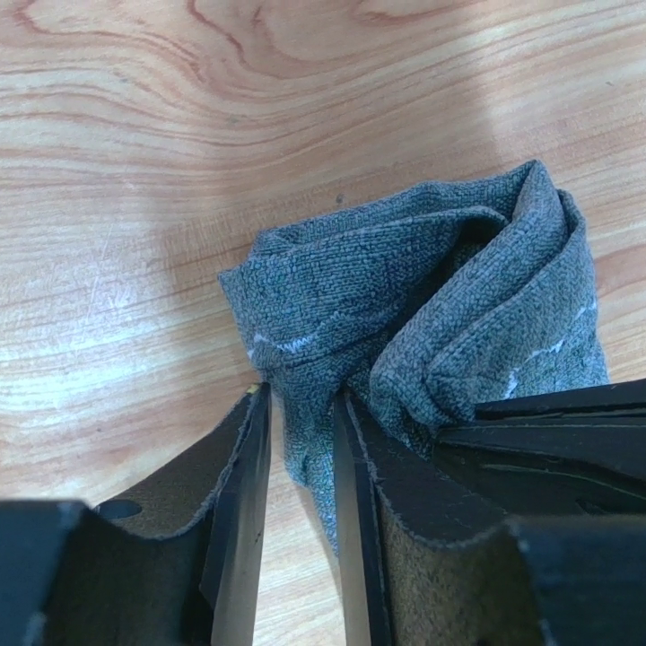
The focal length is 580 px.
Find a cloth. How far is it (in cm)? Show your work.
Pixel: (418, 285)
Edges: (280, 397), (594, 284)
Apparent size = sqrt((594 - 280)^2 + (397 - 284)^2) = 334 px
Real size ≈ 7.8 cm
Distance = focal length * real size / apparent size = 580 * 7.8 / 334 = 13.5 cm
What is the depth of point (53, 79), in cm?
14.4
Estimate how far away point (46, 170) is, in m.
0.148
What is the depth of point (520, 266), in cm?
12.6
